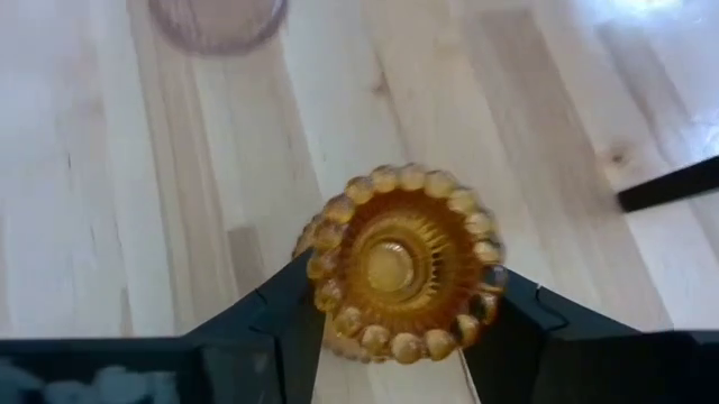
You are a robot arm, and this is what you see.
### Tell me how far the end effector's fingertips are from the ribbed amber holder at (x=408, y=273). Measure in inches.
About 1.0 inches

